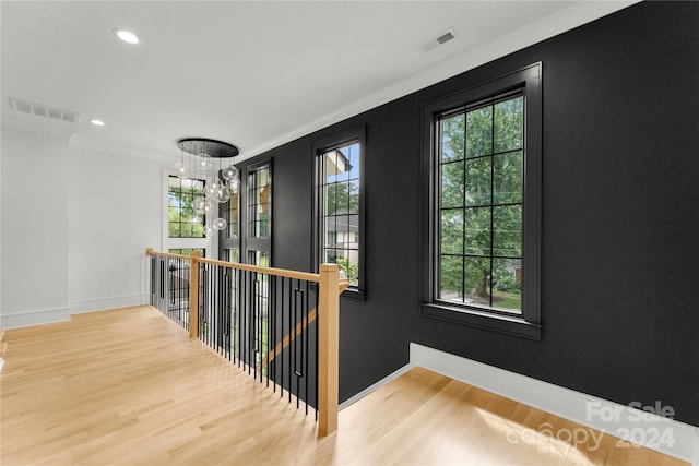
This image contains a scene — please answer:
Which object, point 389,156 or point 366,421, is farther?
point 389,156

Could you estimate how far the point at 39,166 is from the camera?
4.05 m

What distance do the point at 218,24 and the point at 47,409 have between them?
293 cm

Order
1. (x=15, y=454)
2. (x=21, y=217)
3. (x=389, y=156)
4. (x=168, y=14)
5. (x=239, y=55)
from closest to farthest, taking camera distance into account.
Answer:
(x=15, y=454)
(x=168, y=14)
(x=239, y=55)
(x=389, y=156)
(x=21, y=217)

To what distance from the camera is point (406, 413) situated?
6.78 ft

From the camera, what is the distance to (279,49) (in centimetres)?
244

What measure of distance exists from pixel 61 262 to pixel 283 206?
3.10 m

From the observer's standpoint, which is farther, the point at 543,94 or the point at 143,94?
the point at 143,94

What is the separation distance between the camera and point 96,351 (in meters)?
3.12

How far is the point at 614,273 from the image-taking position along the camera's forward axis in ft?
6.16

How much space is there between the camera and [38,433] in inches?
73.0

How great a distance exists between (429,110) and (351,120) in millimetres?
1085

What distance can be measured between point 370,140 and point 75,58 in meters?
2.65

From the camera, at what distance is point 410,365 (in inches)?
111

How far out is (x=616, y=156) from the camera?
73.8 inches

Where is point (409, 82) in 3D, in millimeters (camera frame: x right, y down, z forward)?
(573, -1452, 2932)

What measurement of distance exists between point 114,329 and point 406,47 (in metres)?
4.62

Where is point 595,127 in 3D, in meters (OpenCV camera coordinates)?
(1.58, -0.68, 1.95)

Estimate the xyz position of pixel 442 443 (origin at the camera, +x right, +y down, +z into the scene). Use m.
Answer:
(0.55, 1.23, 1.78)

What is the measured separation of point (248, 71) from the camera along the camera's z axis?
2760mm

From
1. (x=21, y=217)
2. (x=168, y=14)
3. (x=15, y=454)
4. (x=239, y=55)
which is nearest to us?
(x=15, y=454)

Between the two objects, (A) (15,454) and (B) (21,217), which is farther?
(B) (21,217)

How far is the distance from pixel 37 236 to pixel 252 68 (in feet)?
12.6
